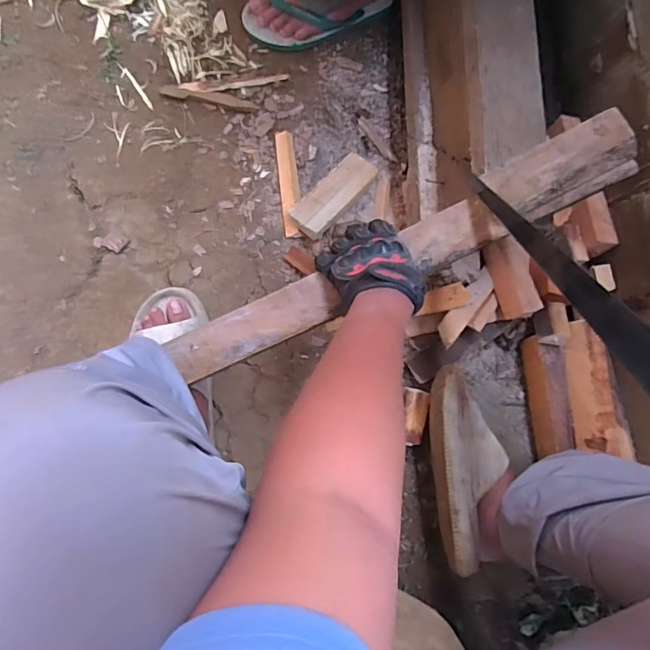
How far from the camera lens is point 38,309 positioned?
0.740m

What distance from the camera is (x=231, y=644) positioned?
7.42 inches

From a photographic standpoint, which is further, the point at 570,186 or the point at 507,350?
the point at 507,350

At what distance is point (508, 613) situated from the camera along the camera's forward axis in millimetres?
736

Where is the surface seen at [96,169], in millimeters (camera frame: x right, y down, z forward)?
(-372, -253, 781)

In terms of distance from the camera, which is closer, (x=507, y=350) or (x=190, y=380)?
(x=190, y=380)

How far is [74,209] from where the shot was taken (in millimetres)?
765

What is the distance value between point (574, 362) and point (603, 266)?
6.62 inches

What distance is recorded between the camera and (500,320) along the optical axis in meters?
0.766

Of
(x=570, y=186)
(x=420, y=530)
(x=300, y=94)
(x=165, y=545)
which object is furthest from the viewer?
(x=300, y=94)

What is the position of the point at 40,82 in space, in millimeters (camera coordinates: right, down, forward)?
(-469, -399, 789)

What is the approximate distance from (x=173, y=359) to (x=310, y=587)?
406 millimetres

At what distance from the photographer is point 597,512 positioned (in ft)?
1.787

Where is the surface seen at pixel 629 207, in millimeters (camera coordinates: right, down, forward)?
(445, -172, 701)

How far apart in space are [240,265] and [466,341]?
1.240 ft

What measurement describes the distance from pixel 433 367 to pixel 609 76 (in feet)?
1.699

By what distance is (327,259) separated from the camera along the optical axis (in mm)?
566

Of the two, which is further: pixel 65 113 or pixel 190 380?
pixel 65 113

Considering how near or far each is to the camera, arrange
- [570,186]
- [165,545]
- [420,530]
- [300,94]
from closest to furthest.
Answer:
[165,545] → [570,186] → [420,530] → [300,94]

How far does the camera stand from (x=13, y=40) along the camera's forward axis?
786 millimetres

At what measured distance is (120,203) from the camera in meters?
0.777

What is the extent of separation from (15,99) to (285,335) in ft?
2.086

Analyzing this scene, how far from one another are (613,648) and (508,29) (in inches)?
27.92
